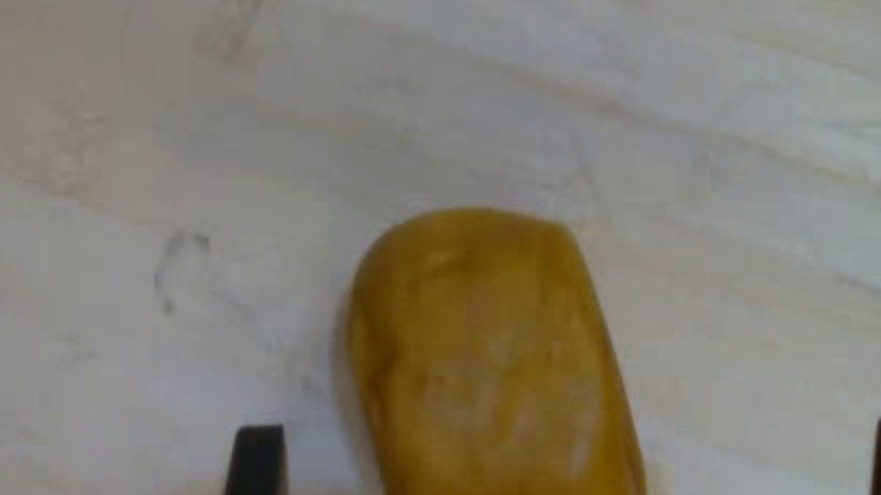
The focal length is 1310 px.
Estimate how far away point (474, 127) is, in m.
0.332
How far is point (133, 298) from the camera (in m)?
0.336
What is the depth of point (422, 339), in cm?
27.0
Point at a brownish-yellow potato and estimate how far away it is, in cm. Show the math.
Location: (498, 413)
Edges: (375, 454), (623, 391)
Span in the image = √((623 − 375)² + (454 − 391)²) = 256 px
Real span ≈ 5.2 cm
Depth = focal length × real span / span in the image = 1310 × 5.2 / 256 = 26.6 cm
